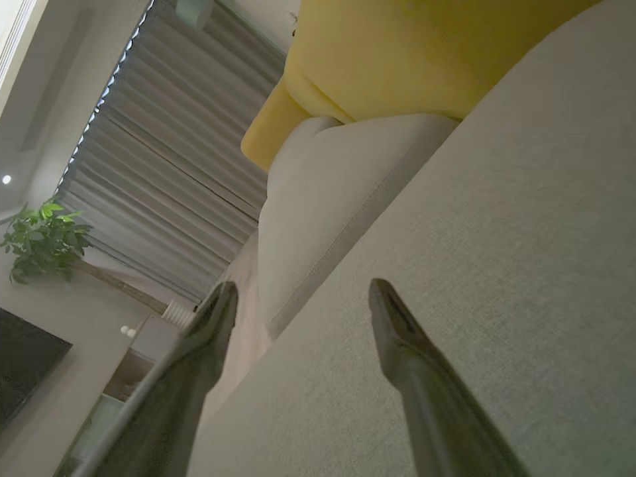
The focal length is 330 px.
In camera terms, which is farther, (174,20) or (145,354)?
(174,20)

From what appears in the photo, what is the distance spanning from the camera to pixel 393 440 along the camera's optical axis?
0.193m

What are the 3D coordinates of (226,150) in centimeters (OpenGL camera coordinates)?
(-98.8, 94.5, -356.0)

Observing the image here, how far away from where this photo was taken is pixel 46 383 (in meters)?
2.131

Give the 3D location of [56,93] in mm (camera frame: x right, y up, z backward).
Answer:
(-2498, 1393, -3022)

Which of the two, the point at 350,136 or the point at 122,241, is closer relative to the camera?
the point at 350,136

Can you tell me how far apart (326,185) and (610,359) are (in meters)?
0.663

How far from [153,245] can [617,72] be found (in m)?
4.156

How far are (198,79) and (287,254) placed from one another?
3.262 m

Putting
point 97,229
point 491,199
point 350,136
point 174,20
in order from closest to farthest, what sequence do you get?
point 491,199, point 350,136, point 174,20, point 97,229

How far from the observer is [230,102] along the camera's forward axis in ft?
11.218

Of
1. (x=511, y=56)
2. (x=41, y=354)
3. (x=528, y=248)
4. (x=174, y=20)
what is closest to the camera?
(x=528, y=248)

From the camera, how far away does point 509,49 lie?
49.3 centimetres

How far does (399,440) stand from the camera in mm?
191

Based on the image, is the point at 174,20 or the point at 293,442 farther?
the point at 174,20

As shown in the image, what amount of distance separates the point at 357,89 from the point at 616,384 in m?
0.998

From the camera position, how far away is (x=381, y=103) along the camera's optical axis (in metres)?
0.929

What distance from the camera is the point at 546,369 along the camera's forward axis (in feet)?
0.513

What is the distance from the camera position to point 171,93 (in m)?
3.322

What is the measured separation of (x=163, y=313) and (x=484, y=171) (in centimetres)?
356.3

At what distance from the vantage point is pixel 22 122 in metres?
2.819

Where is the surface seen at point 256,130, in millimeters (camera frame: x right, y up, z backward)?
(-514, 893, -2769)
